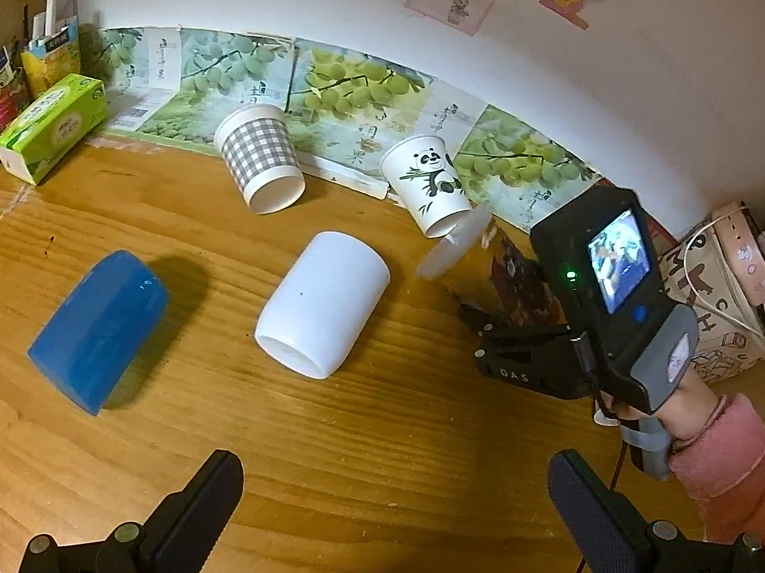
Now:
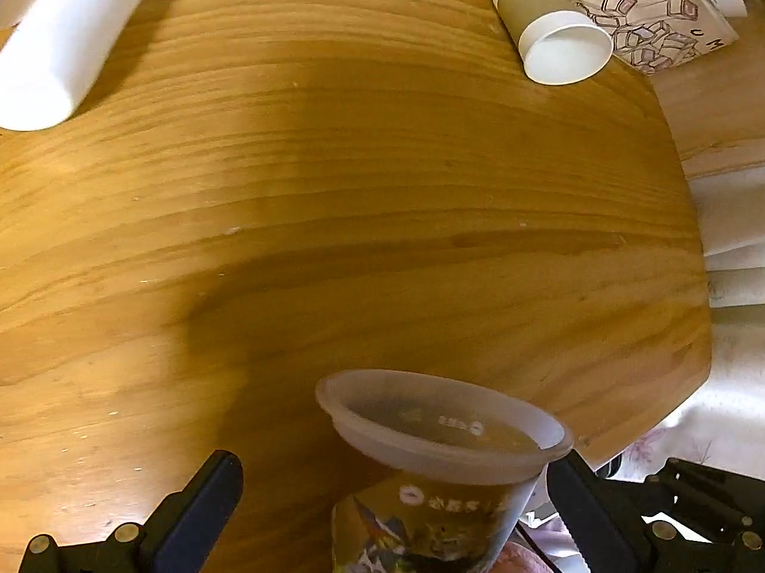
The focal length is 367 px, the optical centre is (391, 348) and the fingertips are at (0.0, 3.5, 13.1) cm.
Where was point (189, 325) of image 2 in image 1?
[349, 545]
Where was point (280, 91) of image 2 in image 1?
[441, 422]
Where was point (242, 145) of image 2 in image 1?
[412, 454]
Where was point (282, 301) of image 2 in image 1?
[404, 551]
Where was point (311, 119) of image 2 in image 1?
[452, 448]
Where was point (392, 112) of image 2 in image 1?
[498, 452]
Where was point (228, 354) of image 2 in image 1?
[364, 568]
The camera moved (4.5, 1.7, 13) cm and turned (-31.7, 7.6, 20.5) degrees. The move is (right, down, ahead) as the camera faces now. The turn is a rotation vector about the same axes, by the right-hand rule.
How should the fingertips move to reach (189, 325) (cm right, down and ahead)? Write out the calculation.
Same point in image 1: (349, 545)
Lens distortion: too large to triangulate
Depth: about 12.9 cm
Right of the camera: about -8.0 cm
Down from the camera: about -0.9 cm
Offset = (right, down, depth) - fingertips = (-8.0, -0.9, 12.9) - (0.0, 3.5, 13.1) = (-8.0, -4.4, -0.2) cm
Would closing now pinch that exact spot? no
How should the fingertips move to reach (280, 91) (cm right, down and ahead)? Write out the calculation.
Same point in image 1: (441, 422)
Lens distortion: too large to triangulate
Depth: about 13.6 cm
Right of the camera: about -5.2 cm
Down from the camera: about -12.1 cm
Offset = (right, down, depth) - fingertips = (-5.2, -12.1, 13.6) - (0.0, 3.5, 13.1) = (-5.2, -15.6, 0.5) cm
Would closing now pinch that exact spot? no
